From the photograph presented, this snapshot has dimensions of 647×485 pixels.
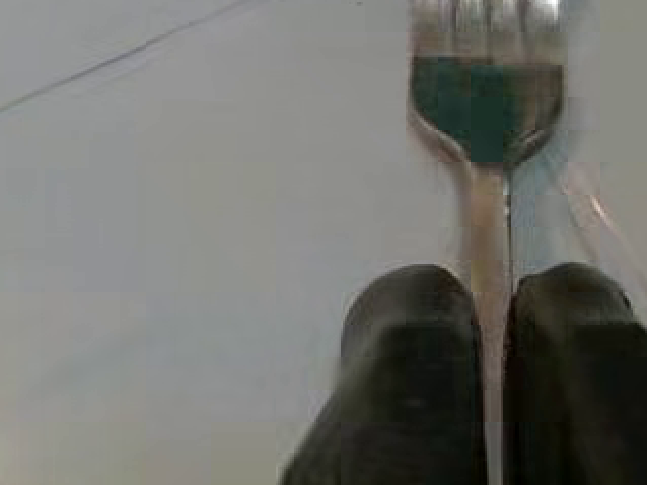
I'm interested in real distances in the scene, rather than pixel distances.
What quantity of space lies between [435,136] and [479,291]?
0.080 ft

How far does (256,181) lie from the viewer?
12.3 cm

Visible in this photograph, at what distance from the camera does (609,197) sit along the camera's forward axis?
112 mm

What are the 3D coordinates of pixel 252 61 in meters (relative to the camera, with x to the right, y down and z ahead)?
(-0.011, -0.029, 0.134)

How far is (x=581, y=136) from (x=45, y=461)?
8.5 centimetres

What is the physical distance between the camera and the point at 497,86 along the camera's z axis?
120mm

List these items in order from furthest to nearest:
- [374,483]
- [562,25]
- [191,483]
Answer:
[562,25]
[191,483]
[374,483]

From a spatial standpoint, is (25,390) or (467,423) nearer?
(467,423)

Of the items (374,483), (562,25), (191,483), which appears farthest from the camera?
(562,25)

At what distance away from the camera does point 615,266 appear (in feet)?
0.35

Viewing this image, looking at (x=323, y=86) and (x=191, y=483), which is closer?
(x=191, y=483)

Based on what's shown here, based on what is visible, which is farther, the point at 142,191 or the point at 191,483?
the point at 142,191

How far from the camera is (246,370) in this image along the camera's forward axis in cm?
11.0

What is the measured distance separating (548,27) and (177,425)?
0.261 ft

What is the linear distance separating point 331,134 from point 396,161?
0.01 metres

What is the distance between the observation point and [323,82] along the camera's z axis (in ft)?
0.42

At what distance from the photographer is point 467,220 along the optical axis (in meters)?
0.11

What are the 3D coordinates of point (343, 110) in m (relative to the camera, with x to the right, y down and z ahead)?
(0.003, -0.020, 0.126)

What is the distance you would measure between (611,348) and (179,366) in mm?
60

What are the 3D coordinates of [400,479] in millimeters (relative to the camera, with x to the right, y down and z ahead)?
(6, 18, 61)

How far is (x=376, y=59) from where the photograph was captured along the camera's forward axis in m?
0.13

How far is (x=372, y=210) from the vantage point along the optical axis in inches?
4.61
